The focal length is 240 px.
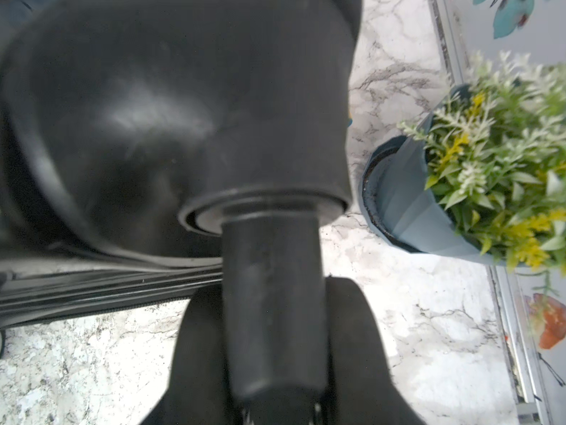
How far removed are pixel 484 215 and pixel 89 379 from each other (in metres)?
0.392

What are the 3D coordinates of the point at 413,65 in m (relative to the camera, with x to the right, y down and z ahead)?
(0.181, -0.190, 0.341)

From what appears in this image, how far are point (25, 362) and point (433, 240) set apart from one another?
16.97 inches

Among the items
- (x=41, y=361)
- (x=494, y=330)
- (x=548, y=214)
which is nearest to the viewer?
(x=548, y=214)

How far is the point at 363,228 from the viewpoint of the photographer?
0.985 feet

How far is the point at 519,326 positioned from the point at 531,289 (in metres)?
0.048

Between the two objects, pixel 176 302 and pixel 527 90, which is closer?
pixel 527 90

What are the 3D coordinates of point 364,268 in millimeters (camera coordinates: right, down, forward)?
(96, 62, 292)

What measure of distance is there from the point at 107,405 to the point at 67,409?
0.135 ft

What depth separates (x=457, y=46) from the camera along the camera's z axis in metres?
0.362

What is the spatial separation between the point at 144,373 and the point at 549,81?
39.0 centimetres

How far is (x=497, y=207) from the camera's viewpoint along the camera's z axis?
15.6cm

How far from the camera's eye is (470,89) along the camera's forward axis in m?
0.185

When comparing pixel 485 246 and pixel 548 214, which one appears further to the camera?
pixel 485 246

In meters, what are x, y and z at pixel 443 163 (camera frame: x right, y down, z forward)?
(0.105, -0.030, 0.162)

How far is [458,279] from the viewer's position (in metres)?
0.296

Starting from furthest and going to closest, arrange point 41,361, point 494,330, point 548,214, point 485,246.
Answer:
point 494,330, point 41,361, point 485,246, point 548,214

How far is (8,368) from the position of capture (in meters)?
0.251

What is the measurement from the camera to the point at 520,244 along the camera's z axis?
0.142 m

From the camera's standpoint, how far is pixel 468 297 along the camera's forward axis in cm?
29.3

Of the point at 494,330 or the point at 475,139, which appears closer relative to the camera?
the point at 475,139

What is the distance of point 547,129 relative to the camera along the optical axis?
12.3 cm

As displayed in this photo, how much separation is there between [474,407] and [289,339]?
0.347 metres
